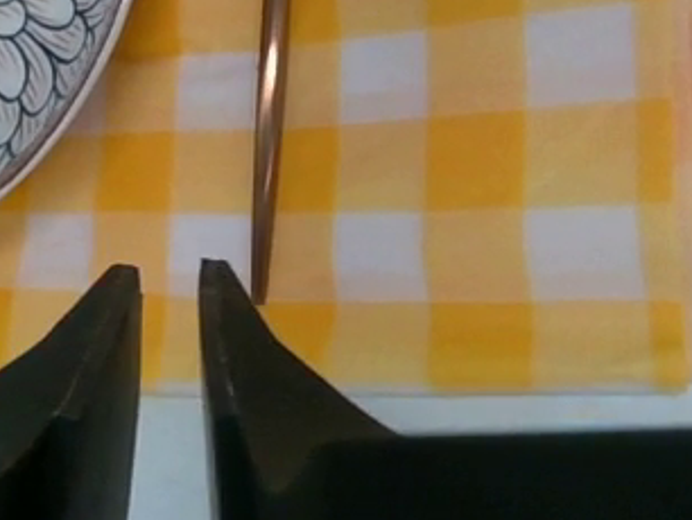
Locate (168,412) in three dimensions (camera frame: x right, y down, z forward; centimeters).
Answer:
(-5.4, 4.6, 27.1)

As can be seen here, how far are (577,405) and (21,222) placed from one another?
0.17m

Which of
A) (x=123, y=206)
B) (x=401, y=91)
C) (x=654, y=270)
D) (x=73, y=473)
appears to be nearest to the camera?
(x=73, y=473)

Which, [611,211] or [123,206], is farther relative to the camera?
[123,206]

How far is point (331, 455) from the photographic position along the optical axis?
0.04 metres

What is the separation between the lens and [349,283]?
249 millimetres

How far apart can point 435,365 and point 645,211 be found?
0.208ft

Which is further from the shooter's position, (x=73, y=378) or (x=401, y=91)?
(x=401, y=91)

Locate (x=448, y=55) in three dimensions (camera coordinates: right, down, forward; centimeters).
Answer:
(2.7, -5.5, 24.1)

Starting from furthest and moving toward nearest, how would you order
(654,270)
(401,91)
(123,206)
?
(123,206), (401,91), (654,270)

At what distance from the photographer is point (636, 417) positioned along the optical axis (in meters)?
0.23

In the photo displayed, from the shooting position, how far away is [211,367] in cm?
10.0

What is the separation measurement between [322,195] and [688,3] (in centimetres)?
10.2

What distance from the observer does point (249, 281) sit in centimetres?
25.8

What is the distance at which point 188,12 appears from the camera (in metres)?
0.27

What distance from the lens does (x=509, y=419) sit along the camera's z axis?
0.24m

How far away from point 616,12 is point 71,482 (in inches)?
7.56

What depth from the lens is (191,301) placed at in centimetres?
26.3

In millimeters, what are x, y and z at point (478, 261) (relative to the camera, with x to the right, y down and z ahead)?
(33, 0, 236)

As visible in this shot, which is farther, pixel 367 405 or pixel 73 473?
pixel 367 405

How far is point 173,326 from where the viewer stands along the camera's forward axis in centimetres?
26.4

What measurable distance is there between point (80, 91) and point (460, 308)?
11.8cm

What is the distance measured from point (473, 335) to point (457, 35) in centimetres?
7.9
